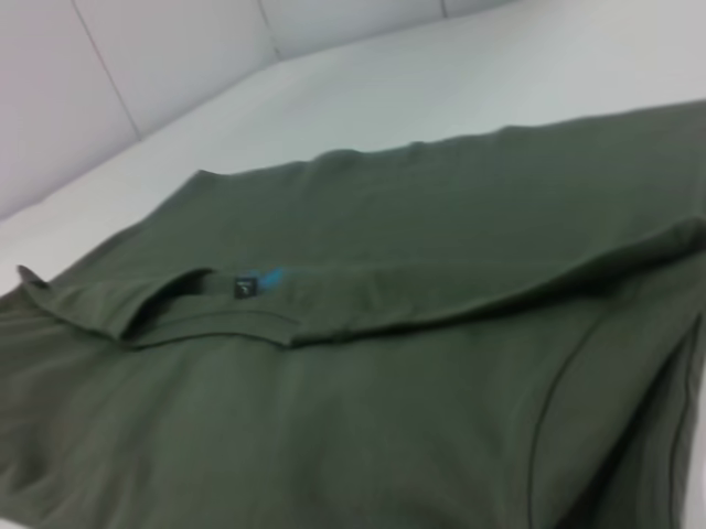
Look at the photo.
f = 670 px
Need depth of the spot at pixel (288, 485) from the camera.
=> 280 mm
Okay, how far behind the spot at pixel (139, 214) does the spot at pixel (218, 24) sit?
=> 527 mm
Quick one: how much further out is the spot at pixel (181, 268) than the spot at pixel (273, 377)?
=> 194 mm
